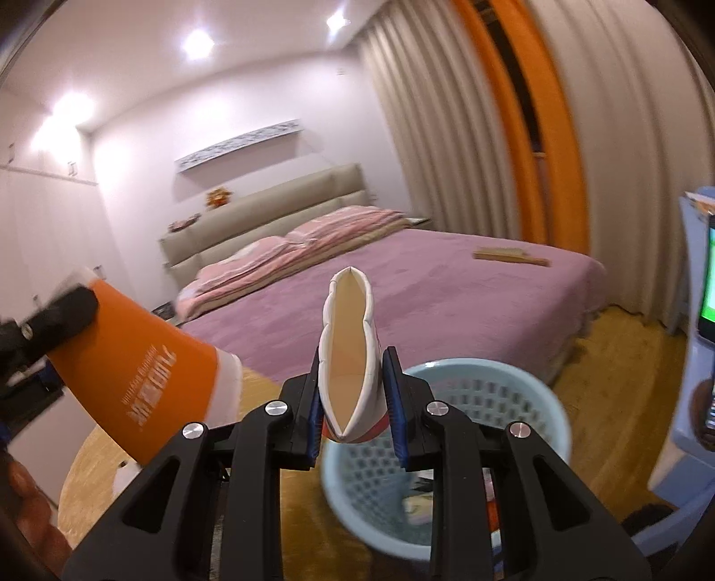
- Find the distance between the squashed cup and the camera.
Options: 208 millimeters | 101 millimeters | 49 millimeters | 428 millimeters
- 101 millimeters
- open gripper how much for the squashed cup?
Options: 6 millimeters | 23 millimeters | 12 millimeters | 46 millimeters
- 23 millimeters
